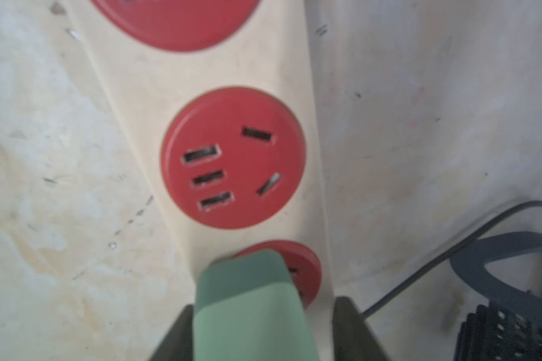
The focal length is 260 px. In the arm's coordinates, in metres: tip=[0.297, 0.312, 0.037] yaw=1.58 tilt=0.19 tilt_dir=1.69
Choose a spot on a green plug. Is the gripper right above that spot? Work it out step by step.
Green plug: pixel (248, 315)
Where the gripper would land: (244, 253)
Error right in the picture ≈ -0.006 m
Error up in the picture ≈ 0.025 m (as if seen from straight overhead; perspective puts the point's pixel below the landing spot)
Picture right, in the arm's axes = (cos(yaw), sin(yaw)) = (cos(1.58), sin(1.58)) = (-0.009, 1.000)
Picture up, in the arm's axes = (-sin(yaw), cos(yaw)) = (-1.000, -0.009)
Move = error right · picture right + error up · picture up = -0.006 · (-0.009, 1.000) + 0.025 · (-1.000, -0.009) = (-0.025, -0.006) m
Target = tip + move = (0.297, 0.312) + (-0.025, -0.006) = (0.272, 0.306) m
Distance to move = √((-0.025)² + (-0.006)²) = 0.026 m
Lined up (within 0.02 m)? 0.026 ≥ 0.02, so no
